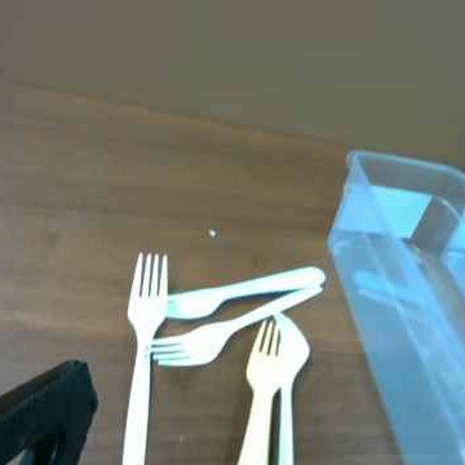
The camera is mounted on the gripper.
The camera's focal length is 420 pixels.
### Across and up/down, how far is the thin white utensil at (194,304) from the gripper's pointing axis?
To line the gripper up with the thin white utensil at (194,304) in its own frame, it should move 2.9 inches to the left and 4.6 inches down.

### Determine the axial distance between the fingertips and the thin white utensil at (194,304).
To be level with the thin white utensil at (194,304), the gripper must still advance 7.6 inches.

